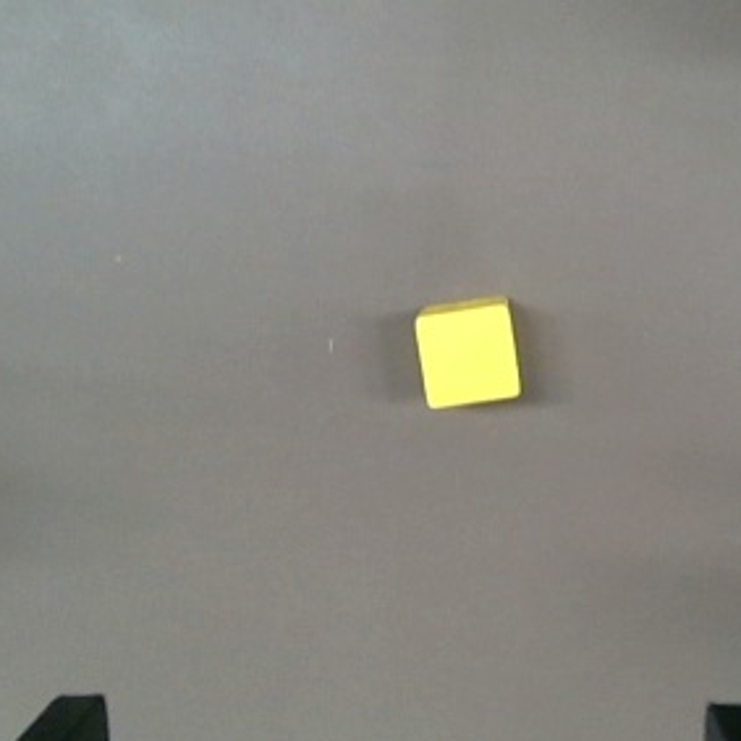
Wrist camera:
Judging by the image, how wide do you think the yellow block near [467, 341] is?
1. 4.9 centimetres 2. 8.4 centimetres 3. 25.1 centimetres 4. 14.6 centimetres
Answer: 1
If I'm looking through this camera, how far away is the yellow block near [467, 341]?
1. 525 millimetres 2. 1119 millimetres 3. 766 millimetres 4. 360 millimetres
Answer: 1
